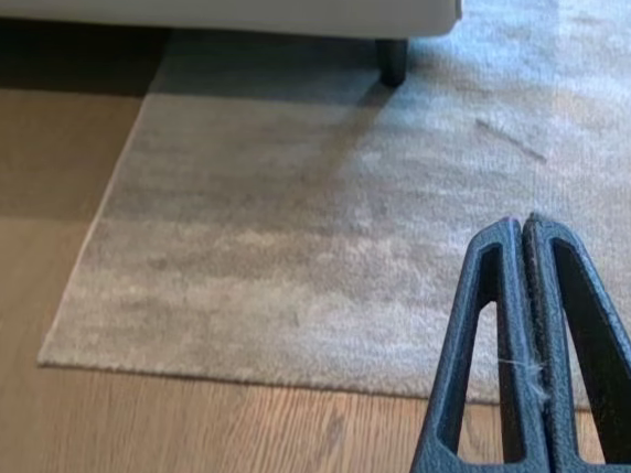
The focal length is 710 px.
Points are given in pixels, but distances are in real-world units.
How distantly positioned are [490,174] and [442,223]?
0.097m

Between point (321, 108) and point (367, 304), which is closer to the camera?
point (367, 304)

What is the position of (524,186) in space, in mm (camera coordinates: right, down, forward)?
(265, -63, 875)

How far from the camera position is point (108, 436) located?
80.7cm

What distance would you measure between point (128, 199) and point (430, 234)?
0.385m

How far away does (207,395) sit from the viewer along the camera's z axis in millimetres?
810

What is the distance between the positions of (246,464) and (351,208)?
12.89 inches

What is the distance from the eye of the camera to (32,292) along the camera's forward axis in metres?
0.921

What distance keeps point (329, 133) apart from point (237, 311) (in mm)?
277

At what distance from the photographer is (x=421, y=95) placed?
0.986 meters

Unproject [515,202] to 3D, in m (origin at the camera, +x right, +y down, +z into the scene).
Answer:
(0.243, -0.042, 0.841)

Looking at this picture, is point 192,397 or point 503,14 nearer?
point 192,397

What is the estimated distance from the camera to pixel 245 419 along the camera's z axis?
78.6 cm

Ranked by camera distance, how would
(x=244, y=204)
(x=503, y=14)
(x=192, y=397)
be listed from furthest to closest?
1. (x=503, y=14)
2. (x=244, y=204)
3. (x=192, y=397)

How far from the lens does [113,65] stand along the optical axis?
111.2cm

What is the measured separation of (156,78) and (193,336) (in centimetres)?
41.8

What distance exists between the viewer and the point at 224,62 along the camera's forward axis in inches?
42.26

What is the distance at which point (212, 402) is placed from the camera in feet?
2.638

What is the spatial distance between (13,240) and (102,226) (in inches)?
4.24

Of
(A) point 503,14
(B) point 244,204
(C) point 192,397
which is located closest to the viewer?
(C) point 192,397

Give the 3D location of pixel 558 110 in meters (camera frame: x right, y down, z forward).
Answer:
(0.331, -0.173, 0.935)

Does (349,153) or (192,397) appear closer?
(192,397)

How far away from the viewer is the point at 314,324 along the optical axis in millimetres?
822
